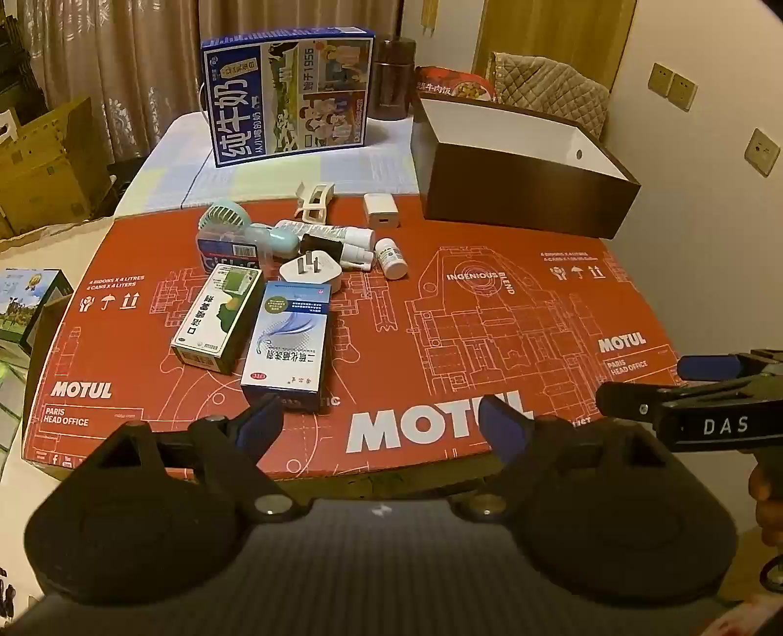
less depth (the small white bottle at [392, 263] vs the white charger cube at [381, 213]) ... the small white bottle
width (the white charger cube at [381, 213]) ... 4.4 cm
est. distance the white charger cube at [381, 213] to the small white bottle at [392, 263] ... 10.2 cm
